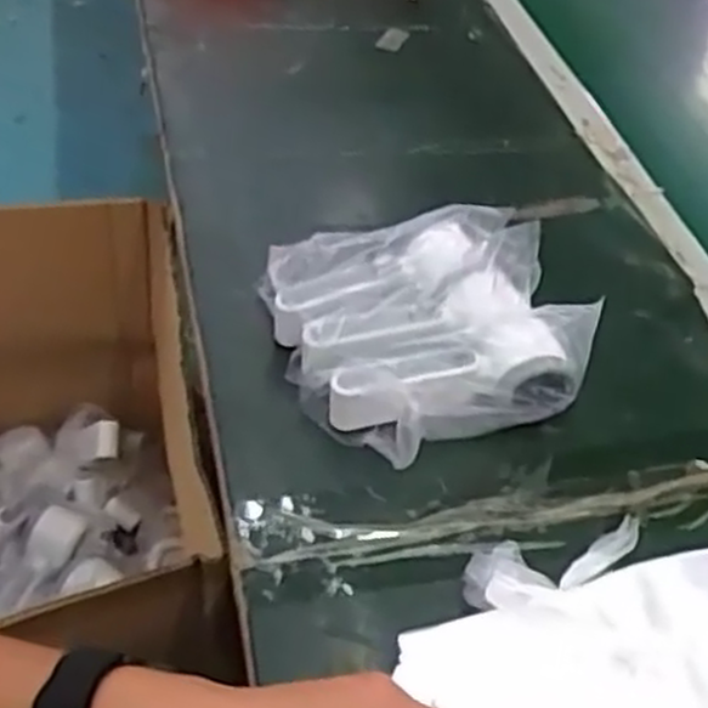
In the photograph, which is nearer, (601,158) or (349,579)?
(349,579)

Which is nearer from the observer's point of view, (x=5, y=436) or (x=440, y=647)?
(x=440, y=647)

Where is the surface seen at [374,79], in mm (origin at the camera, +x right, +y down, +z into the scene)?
(21, -284, 971)

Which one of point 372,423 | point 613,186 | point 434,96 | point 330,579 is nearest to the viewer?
point 330,579

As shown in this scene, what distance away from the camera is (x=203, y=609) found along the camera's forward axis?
0.692 metres

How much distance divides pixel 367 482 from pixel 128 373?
55.3 cm

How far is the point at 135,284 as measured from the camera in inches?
39.94

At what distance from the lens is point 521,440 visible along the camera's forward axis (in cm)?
64.9

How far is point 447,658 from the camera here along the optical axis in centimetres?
49.7

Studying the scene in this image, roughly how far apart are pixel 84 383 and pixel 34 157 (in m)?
1.131

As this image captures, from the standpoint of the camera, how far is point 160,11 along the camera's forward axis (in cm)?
102.2

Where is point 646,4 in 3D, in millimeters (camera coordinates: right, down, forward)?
(580, -693, 1832)

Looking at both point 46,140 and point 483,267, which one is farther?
point 46,140

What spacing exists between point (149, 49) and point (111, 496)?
1.542ft

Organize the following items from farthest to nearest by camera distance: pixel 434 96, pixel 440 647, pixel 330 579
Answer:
pixel 434 96 → pixel 330 579 → pixel 440 647

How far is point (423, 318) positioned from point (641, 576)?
22.7 cm

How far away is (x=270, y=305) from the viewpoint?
2.309 ft

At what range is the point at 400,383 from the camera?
0.605 meters

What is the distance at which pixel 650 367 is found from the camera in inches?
27.98

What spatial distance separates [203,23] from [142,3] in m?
0.072

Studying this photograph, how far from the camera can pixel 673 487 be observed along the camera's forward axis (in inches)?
24.42

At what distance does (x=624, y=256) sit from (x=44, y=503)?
62.0cm

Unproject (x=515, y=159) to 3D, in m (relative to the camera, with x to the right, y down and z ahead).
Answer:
(0.153, -0.185, 0.887)
